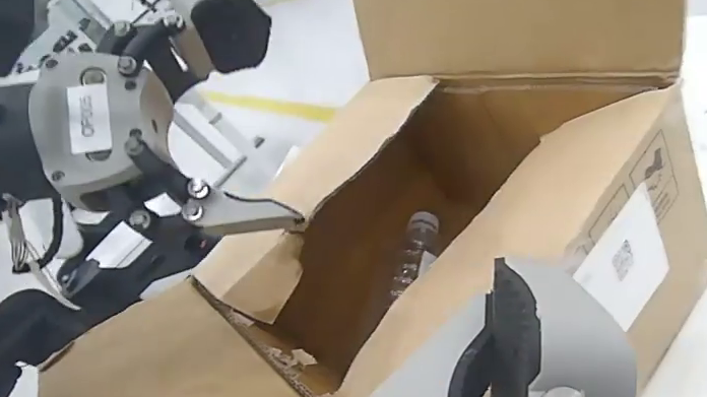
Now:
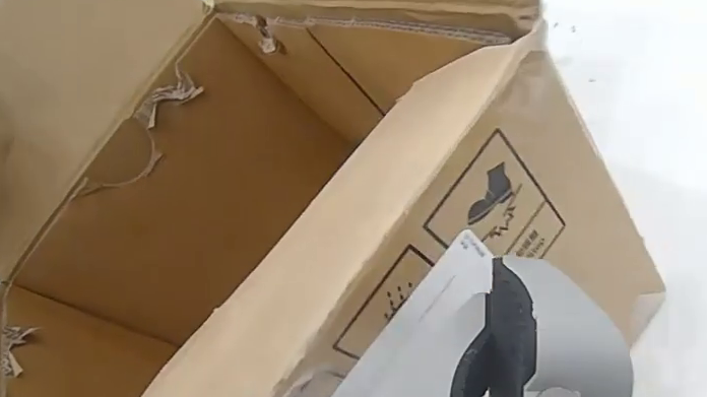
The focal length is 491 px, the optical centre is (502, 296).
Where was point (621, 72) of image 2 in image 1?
out of view
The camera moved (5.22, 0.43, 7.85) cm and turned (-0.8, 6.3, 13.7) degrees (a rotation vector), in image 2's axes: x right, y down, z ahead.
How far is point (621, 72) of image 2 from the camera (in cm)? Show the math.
Match in image 1: out of view, so can't triangulate
Estimated depth ~ 32.1 cm
